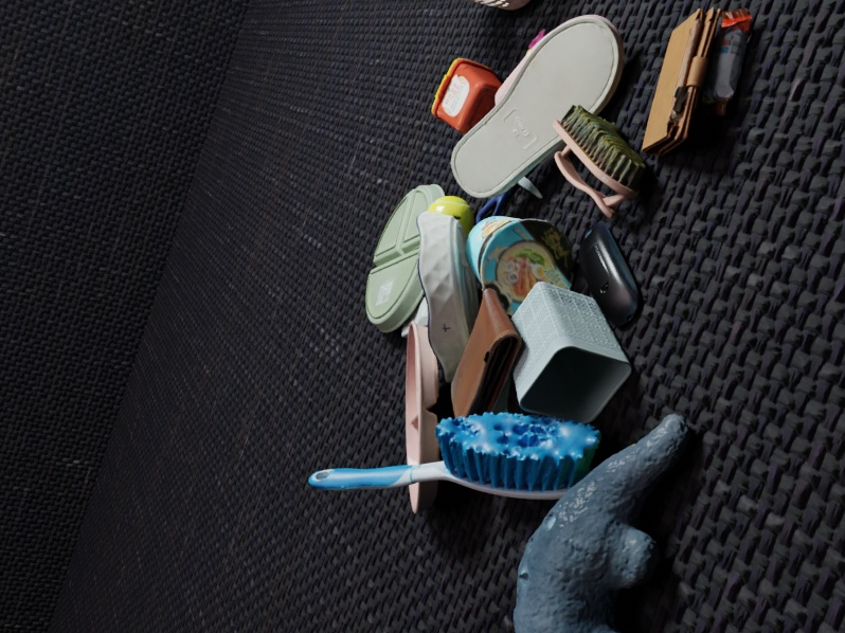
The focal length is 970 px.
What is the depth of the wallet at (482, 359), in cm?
100.7
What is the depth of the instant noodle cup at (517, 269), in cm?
110.2
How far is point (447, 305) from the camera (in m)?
1.129
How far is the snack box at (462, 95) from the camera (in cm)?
132.1
